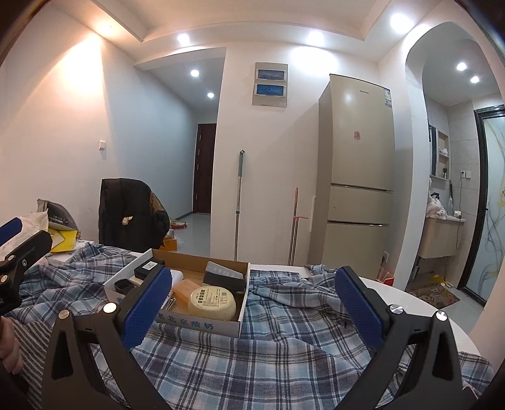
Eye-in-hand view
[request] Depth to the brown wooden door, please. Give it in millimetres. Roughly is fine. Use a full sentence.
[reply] From where the picture was taken, the brown wooden door is about 4263 mm away.
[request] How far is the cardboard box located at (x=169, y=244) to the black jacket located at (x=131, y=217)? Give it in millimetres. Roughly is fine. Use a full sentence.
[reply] The segment joining the cardboard box located at (x=169, y=244) and the black jacket located at (x=131, y=217) has a length of 973 mm.
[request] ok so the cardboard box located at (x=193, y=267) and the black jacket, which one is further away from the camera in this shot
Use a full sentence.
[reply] Looking at the cardboard box located at (x=193, y=267) and the black jacket, the one further back is the black jacket.
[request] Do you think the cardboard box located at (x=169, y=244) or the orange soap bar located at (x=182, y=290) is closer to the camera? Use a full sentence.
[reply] Comparing the cardboard box located at (x=169, y=244) with the orange soap bar located at (x=182, y=290), the nearer to the camera is the orange soap bar.
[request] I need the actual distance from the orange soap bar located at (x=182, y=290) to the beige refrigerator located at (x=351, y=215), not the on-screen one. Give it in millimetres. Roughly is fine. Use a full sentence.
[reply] Between the orange soap bar located at (x=182, y=290) and the beige refrigerator located at (x=351, y=215), the distance is 1198 mm.
